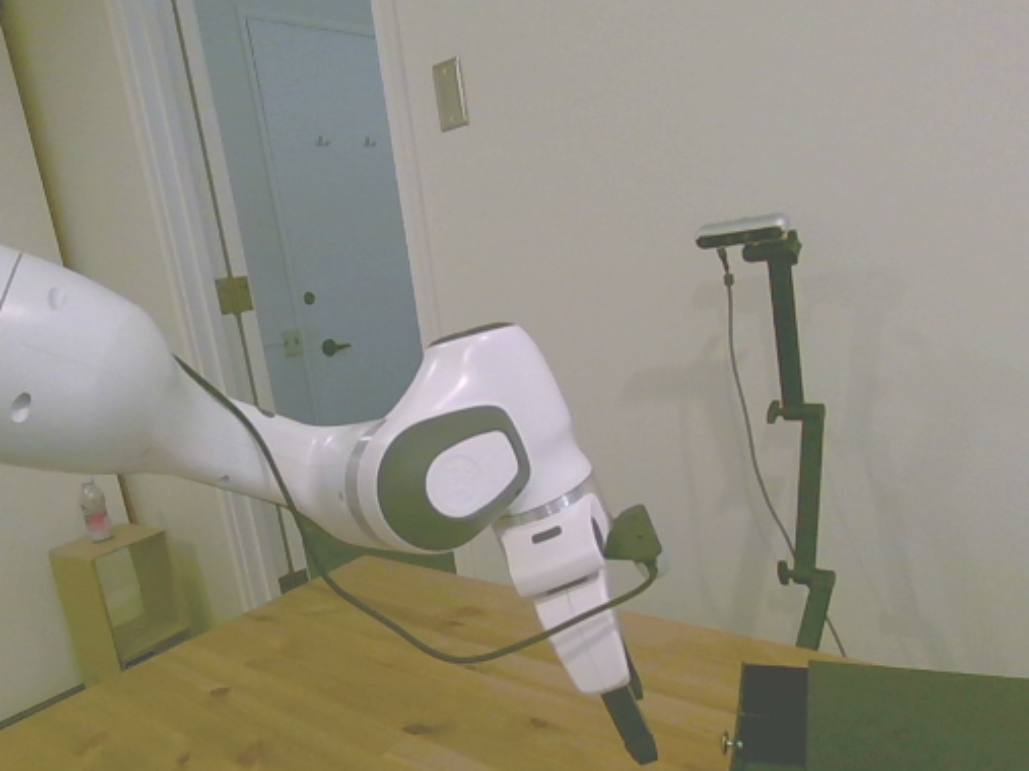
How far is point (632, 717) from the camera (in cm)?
58.9
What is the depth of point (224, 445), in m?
0.542
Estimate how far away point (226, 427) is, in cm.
54.3
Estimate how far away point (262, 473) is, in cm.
56.2
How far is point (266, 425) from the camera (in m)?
0.565
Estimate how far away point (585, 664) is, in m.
0.530
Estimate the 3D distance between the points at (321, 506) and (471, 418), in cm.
14.0
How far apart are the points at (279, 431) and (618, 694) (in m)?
0.309
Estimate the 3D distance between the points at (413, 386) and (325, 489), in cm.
9.8
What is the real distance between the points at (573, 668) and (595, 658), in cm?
1.7
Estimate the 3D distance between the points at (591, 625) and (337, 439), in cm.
22.4
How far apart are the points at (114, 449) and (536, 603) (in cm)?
27.6
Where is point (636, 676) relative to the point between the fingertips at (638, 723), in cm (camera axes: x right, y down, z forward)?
0.4, -2.9, 3.3
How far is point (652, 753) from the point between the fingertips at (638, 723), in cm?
4.8
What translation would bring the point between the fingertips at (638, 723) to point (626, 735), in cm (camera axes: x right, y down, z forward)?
-1.9, -0.9, -5.5
